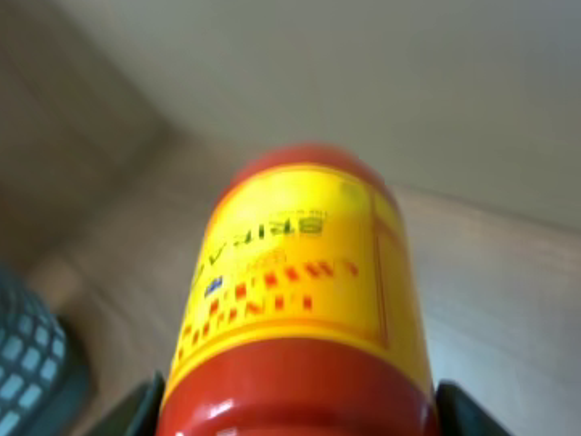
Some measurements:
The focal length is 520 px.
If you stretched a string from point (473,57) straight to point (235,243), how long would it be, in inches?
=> ~9.1 inches
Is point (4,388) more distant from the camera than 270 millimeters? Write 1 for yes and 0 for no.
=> 1
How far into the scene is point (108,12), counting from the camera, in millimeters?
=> ~646 millimeters
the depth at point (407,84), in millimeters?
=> ~343 millimeters
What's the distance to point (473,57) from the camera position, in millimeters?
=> ~280 millimeters
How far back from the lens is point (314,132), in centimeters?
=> ~52.0 centimeters
